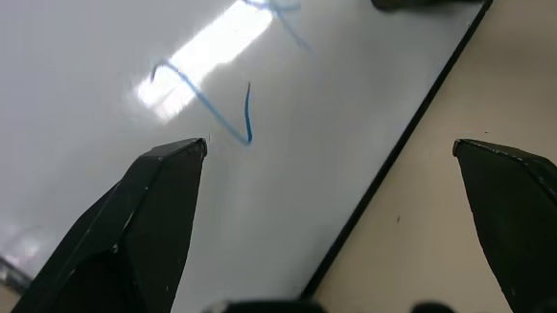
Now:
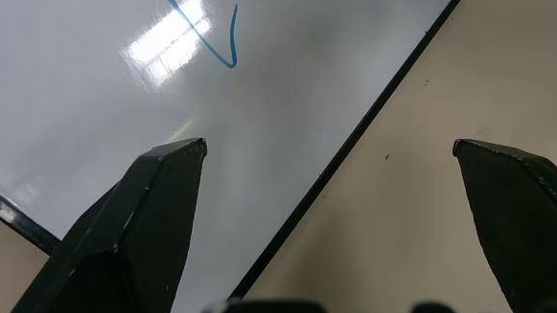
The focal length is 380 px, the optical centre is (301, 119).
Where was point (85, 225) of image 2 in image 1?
on the gripper
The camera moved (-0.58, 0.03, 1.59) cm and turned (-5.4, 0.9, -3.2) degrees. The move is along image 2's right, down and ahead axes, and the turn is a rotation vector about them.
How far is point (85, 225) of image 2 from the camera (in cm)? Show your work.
In image 1: it moves with the camera, so can't triangulate
Depth by eye ~ 6.2 cm
